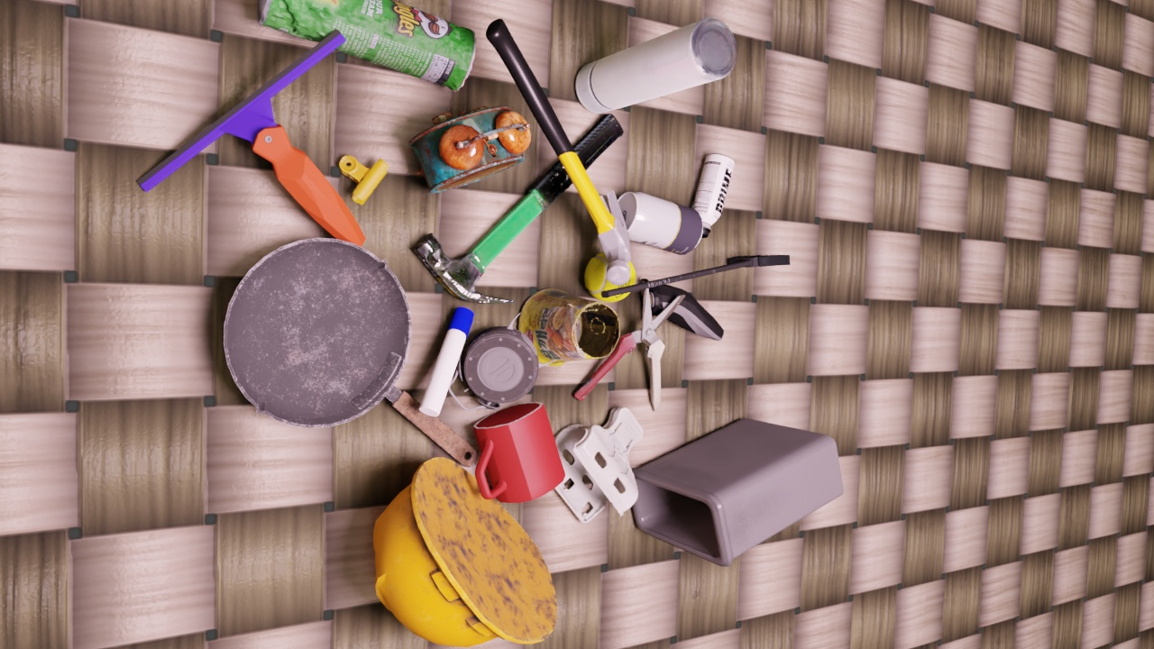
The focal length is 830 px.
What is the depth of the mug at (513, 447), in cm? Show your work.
Edges: (520, 403), (520, 502)
Real size across the line of sight ≈ 11.9 cm
Apparent size = 502 - 403 = 99 px
Distance from the camera = focal length × real size / apparent size = 830 × 11.9 / 99 = 99.8 cm
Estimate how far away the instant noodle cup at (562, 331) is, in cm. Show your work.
Edges: (517, 327), (620, 327)
Real size across the line of sight ≈ 12.7 cm
Apparent size = 620 - 517 = 103 px
Distance from the camera = focal length × real size / apparent size = 830 × 12.7 / 103 = 102.3 cm
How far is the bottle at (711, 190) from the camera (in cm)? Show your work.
Edges: (724, 155), (703, 235)
Real size across the line of sight ≈ 11.7 cm
Apparent size = √((724 - 703)² + (235 - 155)²) = 83 px
Distance from the camera = focal length × real size / apparent size = 830 × 11.7 / 83 = 117.0 cm
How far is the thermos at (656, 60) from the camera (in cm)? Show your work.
Edges: (576, 98), (735, 39)
Real size across the line of sight ≈ 20.0 cm
Apparent size = √((735 - 576)² + (98 - 39)²) = 170 px
Distance from the camera = focal length × real size / apparent size = 830 × 20.0 / 170 = 97.6 cm
